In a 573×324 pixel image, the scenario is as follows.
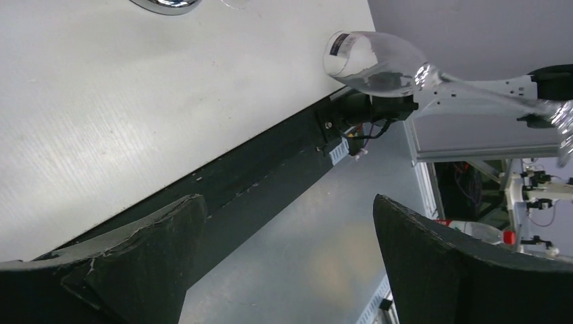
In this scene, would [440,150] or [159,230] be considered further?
[440,150]

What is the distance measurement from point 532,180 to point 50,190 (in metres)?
2.311

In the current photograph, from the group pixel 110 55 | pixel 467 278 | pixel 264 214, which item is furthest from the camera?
pixel 264 214

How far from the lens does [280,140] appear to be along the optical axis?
0.495 m

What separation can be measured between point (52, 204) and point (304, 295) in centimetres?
40.3

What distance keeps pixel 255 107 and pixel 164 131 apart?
15.0 centimetres

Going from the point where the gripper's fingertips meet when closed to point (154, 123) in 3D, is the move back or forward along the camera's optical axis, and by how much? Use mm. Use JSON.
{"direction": "forward", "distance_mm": 203}

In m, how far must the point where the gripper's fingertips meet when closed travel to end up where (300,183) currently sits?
0.377

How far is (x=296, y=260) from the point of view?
0.514 meters

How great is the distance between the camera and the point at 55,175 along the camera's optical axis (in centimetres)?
28.3

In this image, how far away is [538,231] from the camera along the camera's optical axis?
213.9 centimetres

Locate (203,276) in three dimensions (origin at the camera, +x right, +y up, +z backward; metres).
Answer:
(-0.115, -0.148, -0.389)

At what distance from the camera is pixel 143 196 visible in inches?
13.38

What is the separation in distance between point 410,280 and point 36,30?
0.375 meters

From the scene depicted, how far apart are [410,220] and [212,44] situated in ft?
1.286

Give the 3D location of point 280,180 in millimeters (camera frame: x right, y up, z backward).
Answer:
(-17, -26, -492)

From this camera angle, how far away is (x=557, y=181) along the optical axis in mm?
1720

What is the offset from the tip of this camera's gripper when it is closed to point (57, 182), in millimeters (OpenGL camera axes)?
(-227, 1, -135)

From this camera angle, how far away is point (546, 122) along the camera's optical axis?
479 mm

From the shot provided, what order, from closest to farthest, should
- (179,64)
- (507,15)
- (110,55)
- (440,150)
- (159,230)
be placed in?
(159,230)
(110,55)
(179,64)
(507,15)
(440,150)

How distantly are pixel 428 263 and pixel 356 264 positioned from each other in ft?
1.944

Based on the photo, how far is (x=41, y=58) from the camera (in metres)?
0.280

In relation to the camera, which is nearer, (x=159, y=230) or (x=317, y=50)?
(x=159, y=230)

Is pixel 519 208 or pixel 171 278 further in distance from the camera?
pixel 519 208

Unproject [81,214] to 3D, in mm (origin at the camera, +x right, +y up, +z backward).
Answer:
(-214, -50, -297)

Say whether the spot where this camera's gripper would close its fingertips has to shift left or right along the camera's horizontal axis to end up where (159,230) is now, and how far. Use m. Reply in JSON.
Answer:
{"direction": "left", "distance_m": 0.043}

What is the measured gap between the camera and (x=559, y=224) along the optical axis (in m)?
2.057
